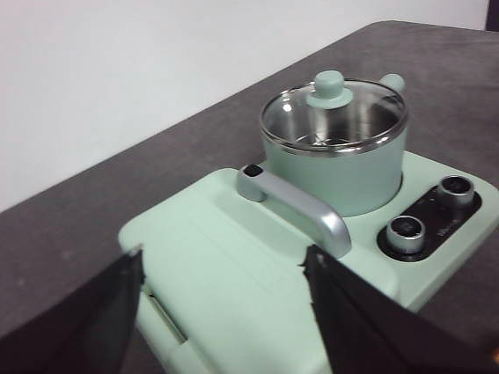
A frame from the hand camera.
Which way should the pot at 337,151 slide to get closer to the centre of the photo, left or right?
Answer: left
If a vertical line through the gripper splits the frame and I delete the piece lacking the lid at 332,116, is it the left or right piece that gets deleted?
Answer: left
